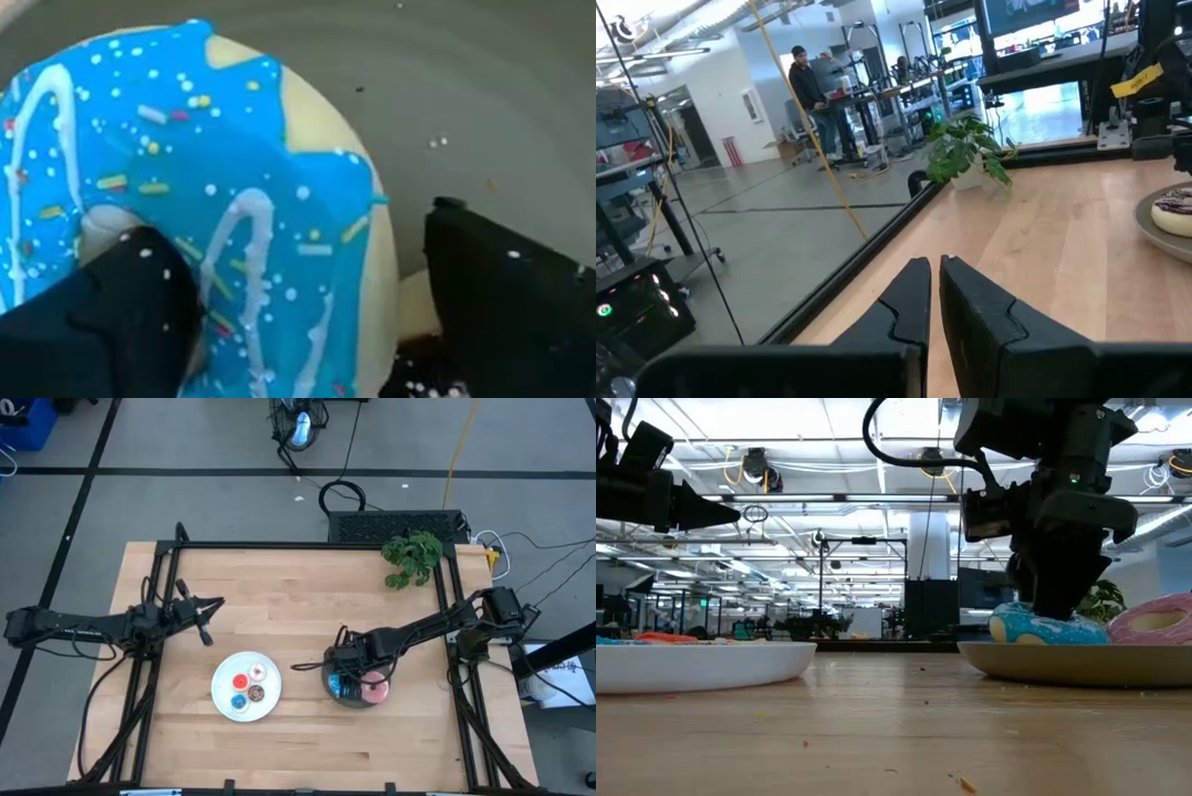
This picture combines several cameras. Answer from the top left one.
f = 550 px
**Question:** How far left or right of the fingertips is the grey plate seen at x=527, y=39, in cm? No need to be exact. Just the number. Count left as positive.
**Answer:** -5

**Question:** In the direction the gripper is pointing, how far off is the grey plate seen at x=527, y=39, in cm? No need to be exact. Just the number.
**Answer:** 2

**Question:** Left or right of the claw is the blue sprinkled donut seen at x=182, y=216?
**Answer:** left

